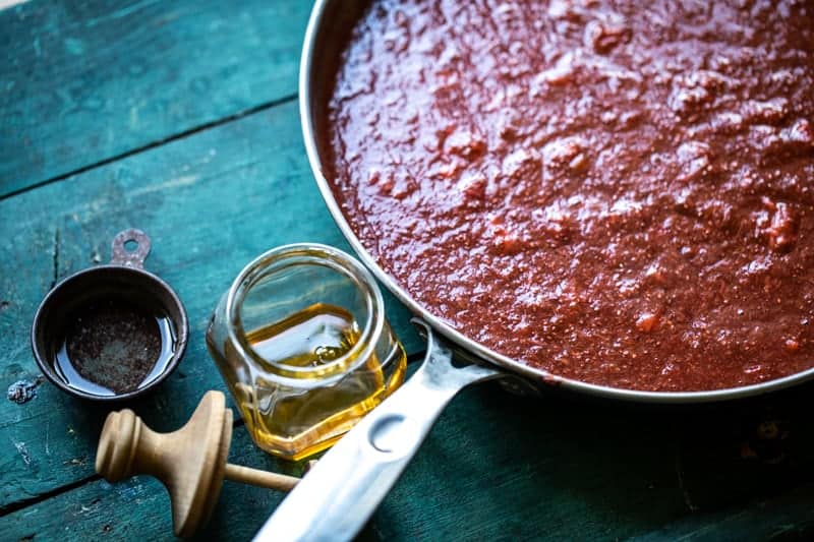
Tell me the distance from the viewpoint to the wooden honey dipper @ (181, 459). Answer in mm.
491 mm.
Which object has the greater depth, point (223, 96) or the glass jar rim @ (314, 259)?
Point (223, 96).
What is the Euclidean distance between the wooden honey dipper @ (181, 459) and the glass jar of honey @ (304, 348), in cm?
7 cm.
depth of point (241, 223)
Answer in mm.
585 mm.
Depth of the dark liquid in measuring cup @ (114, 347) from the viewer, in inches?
21 in.
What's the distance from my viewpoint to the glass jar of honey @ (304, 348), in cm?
53 cm.
